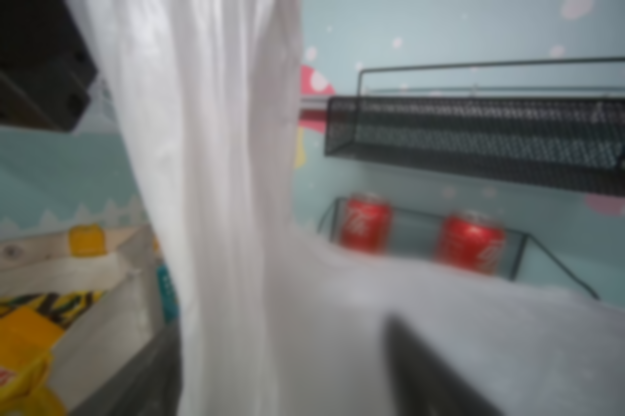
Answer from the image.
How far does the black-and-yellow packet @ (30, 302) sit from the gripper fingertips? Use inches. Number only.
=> 12.9
